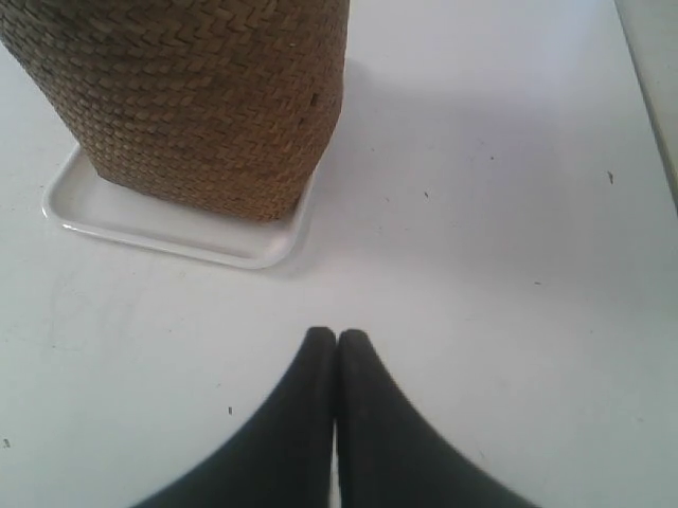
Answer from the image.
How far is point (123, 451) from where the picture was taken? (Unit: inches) Close to 12.3 in.
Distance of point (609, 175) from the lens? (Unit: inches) I'd estimate 18.1 in.
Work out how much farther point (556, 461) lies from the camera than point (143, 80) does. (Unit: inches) 1.9 in, approximately.
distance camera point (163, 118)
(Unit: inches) Its depth is about 11.7 in.
